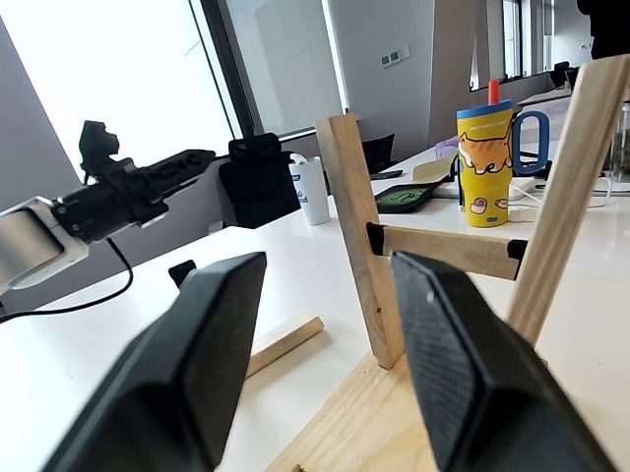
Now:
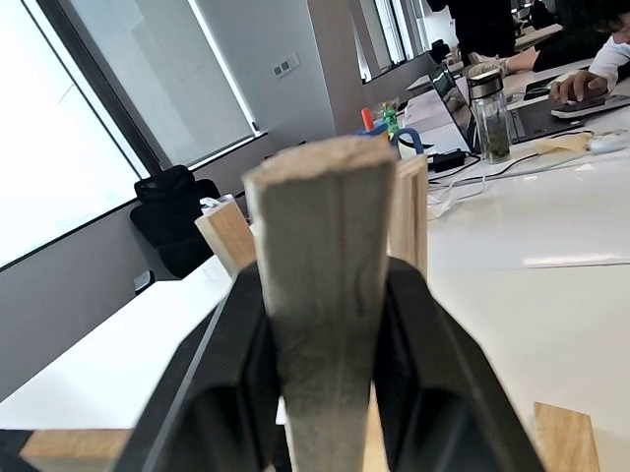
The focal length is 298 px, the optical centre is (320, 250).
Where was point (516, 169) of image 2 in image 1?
out of view
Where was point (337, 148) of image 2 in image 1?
moved
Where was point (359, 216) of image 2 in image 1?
moved
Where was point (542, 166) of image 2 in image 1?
out of view
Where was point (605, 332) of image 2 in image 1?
out of view
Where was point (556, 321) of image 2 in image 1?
out of view
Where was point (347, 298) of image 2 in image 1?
moved
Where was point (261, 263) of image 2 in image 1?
moved
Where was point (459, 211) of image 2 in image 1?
hidden
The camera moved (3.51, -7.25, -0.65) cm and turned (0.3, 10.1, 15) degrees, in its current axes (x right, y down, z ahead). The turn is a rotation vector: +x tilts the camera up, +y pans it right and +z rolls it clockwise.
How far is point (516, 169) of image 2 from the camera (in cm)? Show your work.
In image 1: out of view, so can't triangulate
Depth ~ 63.4 cm
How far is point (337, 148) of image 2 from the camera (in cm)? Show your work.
In image 1: it moved, so can't triangulate
Depth ~ 6.0 cm
